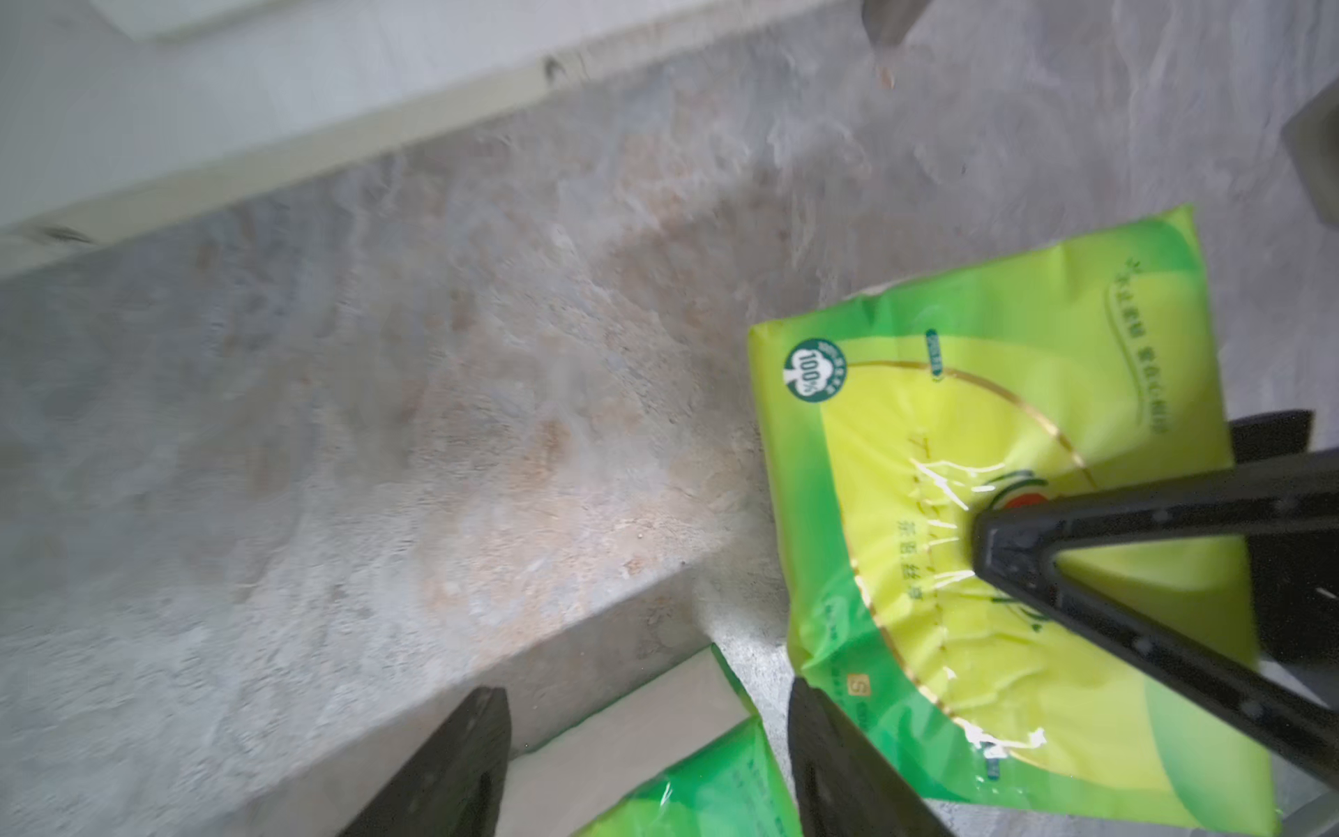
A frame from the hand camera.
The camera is 20 cm above the tabletop.
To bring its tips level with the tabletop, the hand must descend 10 cm.
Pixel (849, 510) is 7 cm above the tabletop.
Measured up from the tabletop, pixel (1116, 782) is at 8 cm.
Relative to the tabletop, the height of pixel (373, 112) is 6 cm.
